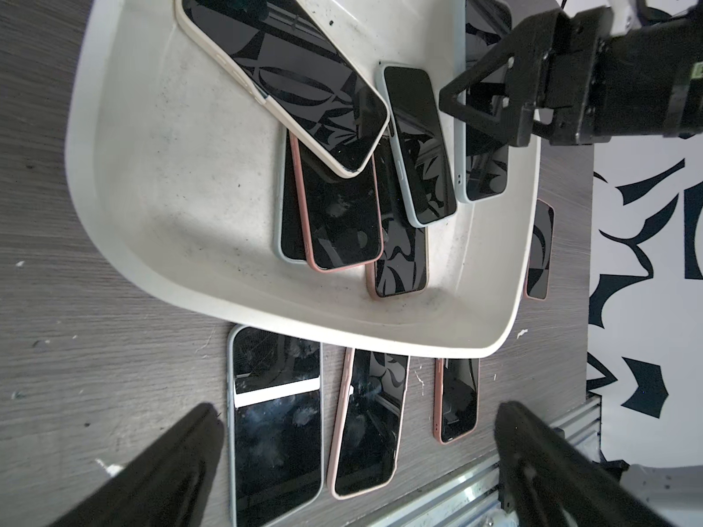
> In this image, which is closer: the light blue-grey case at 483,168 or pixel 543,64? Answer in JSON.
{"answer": "pixel 543,64"}
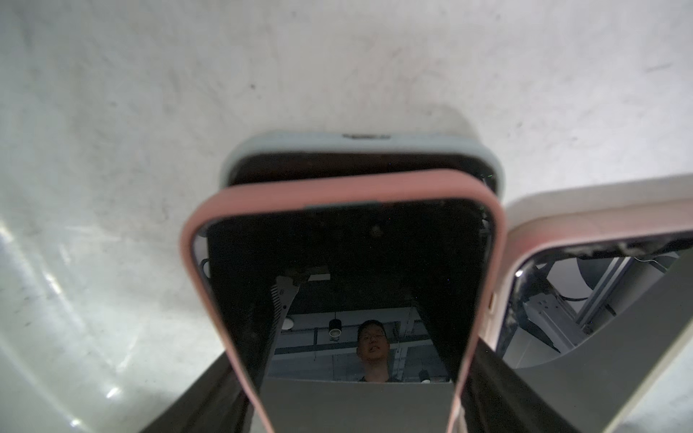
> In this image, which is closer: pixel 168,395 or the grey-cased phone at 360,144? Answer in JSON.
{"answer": "grey-cased phone at 360,144"}
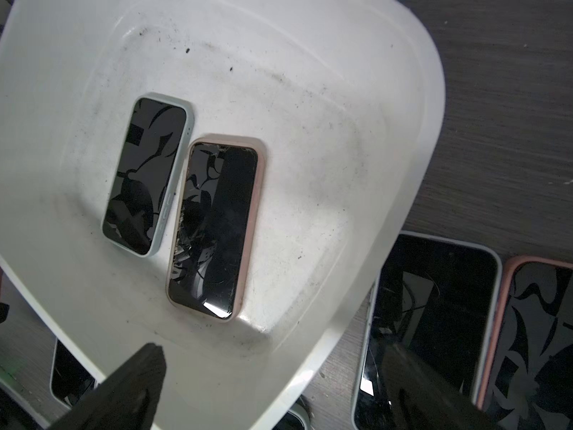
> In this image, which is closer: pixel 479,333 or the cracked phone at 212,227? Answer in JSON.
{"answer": "pixel 479,333"}
